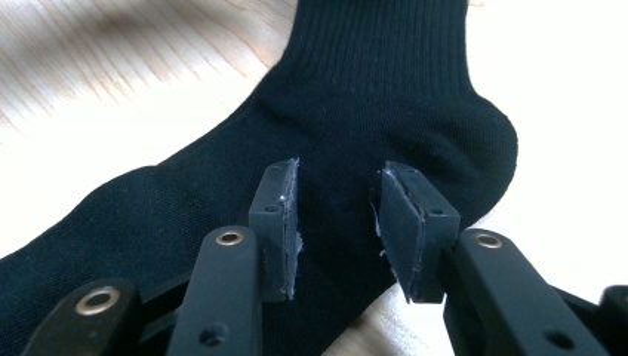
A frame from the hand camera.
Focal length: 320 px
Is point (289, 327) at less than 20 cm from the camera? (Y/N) Y
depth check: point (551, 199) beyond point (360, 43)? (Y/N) N
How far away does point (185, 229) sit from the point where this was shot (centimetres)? 9.8
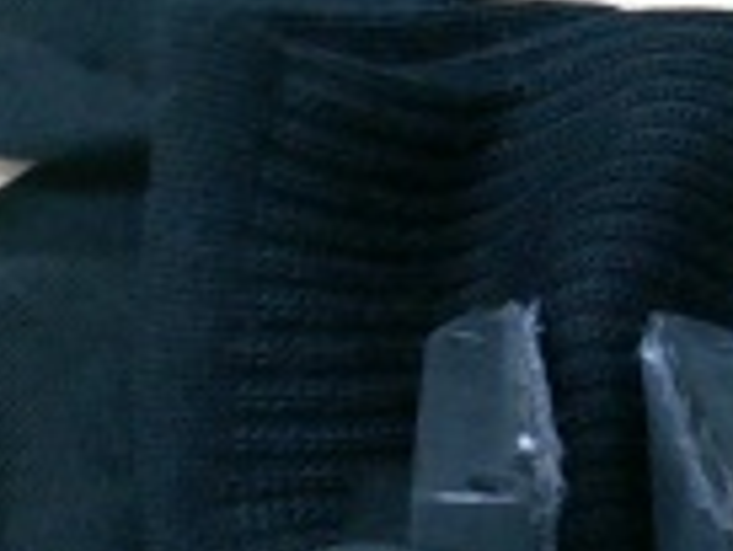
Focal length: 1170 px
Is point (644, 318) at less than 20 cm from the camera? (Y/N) Y
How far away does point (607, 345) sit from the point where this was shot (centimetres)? 10.1
